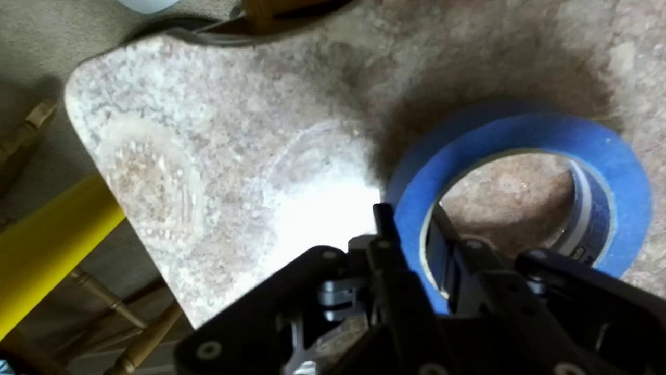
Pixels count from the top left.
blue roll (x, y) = [562, 133]
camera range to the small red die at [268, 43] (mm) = Not found.
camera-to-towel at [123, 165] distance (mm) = Not in view.
